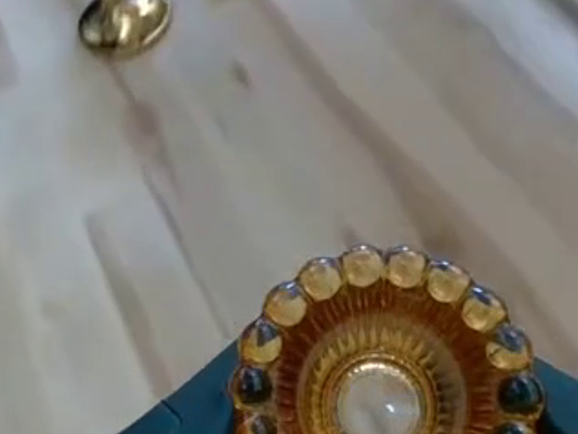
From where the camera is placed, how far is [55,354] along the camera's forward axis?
0.309m

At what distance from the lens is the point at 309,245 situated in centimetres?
31.9

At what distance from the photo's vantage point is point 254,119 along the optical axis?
1.212 ft

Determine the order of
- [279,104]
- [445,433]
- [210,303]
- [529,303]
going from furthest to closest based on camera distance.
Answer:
1. [279,104]
2. [210,303]
3. [529,303]
4. [445,433]

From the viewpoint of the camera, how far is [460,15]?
0.385m

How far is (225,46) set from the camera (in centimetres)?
40.5

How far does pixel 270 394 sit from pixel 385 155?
274 mm

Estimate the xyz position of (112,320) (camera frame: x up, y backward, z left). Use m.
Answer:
(-0.055, -0.315, 0.093)

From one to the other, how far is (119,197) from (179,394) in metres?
0.293

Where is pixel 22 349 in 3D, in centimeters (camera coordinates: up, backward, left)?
(-7.0, -31.4, 14.0)

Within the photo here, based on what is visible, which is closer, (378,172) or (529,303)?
(529,303)

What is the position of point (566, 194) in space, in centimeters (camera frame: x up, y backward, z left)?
(1.2, -30.9, -14.8)

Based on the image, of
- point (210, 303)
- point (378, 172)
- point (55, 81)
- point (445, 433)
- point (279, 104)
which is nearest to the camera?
point (445, 433)

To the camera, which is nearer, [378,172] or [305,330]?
[305,330]

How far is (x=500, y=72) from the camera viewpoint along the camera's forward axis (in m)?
0.357

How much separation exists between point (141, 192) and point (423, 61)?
190 millimetres

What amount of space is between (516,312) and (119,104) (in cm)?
27.4

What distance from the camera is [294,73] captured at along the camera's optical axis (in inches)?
15.07

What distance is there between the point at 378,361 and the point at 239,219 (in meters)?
0.254

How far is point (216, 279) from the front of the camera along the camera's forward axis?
12.49 inches

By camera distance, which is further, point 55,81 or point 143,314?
point 55,81

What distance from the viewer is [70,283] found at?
330mm

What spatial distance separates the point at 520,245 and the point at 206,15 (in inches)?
10.40
